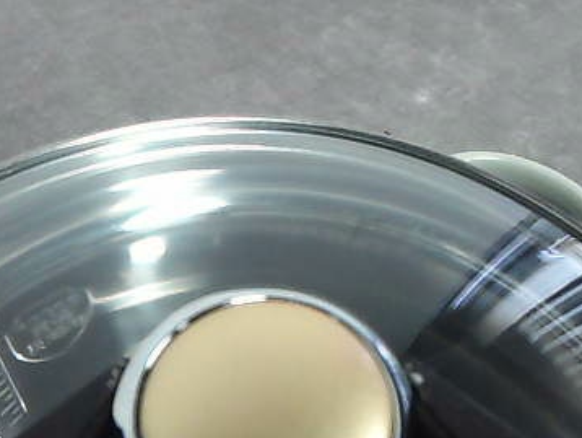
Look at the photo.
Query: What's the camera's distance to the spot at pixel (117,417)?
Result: 10.0 cm
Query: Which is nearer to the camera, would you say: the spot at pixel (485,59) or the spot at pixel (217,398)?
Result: The spot at pixel (217,398)
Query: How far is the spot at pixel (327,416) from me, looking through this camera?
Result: 10.0 cm
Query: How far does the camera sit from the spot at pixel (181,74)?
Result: 46.4 cm
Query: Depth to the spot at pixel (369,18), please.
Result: 50.5 cm
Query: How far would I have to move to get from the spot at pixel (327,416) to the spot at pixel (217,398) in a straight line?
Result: 1.5 cm
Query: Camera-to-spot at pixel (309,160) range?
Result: 17.8 cm
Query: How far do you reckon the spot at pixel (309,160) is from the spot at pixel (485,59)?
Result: 33.8 cm
